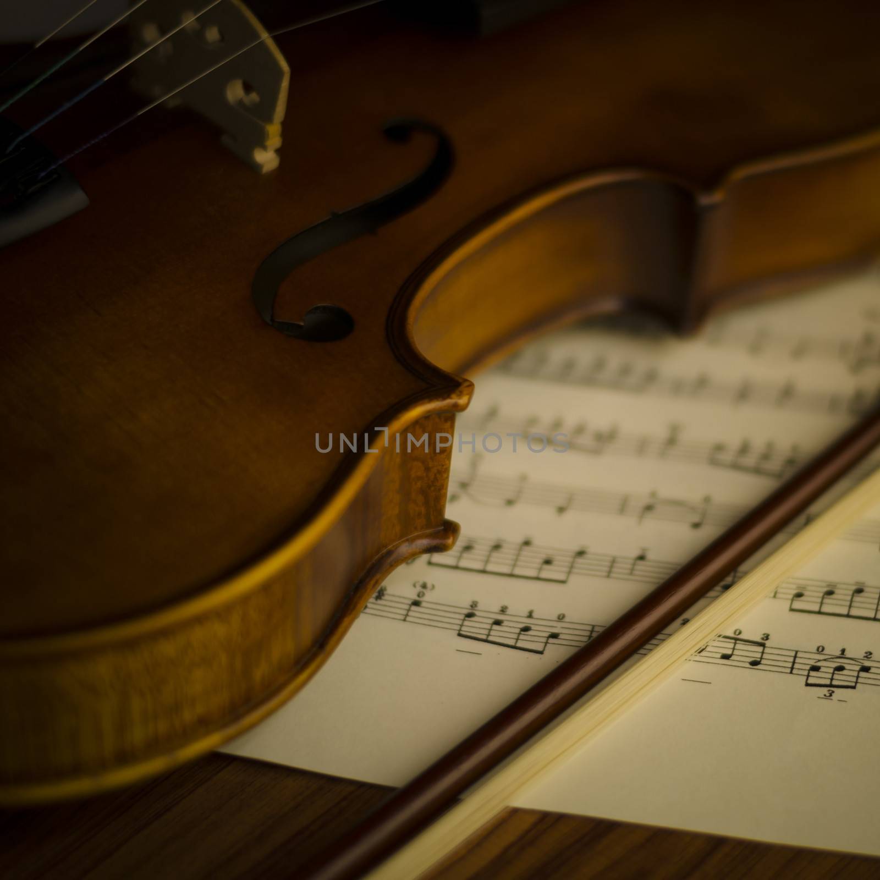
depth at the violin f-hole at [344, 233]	40.7 centimeters.
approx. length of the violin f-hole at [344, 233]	6.8 centimeters.
